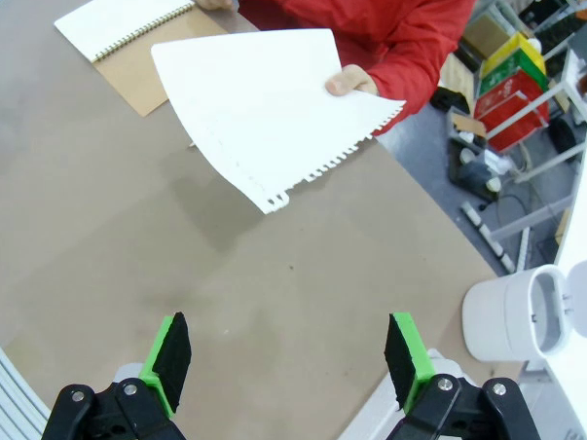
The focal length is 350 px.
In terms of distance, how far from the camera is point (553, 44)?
2.07m

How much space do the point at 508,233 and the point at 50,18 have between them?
198.0cm

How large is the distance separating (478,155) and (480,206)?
31.8cm

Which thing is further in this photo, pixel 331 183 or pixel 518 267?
pixel 518 267

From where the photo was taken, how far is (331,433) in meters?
0.39

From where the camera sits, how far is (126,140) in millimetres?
421

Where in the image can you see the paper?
(260,102)

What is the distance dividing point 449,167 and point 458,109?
43.8 cm

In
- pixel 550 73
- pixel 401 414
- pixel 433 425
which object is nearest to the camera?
pixel 433 425

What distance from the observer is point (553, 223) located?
6.624 feet

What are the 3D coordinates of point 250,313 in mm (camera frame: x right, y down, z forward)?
(-51, 111, 408)

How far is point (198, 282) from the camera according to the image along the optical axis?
1.313ft

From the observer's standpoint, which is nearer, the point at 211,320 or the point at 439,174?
the point at 211,320

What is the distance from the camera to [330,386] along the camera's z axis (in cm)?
40.9

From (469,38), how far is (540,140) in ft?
3.22

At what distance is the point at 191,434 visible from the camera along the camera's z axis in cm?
34.4

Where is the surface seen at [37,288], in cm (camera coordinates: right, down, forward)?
(-30.2, 8.0, 33.6)

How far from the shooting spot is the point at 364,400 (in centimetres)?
41.6
